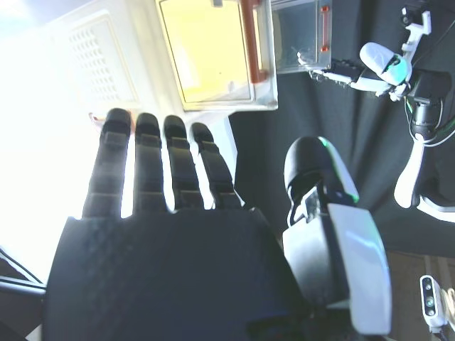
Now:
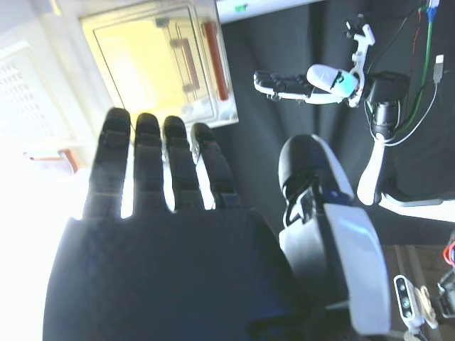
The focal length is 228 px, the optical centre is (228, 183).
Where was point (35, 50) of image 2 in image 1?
[114, 17]
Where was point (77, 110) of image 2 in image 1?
[142, 74]
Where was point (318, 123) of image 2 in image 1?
[358, 117]
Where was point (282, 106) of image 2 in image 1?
[321, 98]
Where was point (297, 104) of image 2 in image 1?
[337, 97]
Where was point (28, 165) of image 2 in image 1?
[90, 126]
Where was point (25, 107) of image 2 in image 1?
[96, 71]
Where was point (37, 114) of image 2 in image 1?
[106, 78]
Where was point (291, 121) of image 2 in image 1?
[329, 113]
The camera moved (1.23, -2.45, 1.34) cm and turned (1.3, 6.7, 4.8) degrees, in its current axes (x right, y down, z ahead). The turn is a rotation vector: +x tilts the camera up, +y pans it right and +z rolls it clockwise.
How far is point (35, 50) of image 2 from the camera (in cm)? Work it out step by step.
In image 1: (114, 17)
Lens distortion: too large to triangulate
Estimated depth ~ 13.6 cm
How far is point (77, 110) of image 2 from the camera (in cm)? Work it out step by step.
In image 1: (142, 74)
Lens distortion: too large to triangulate
Estimated depth ~ 15.8 cm
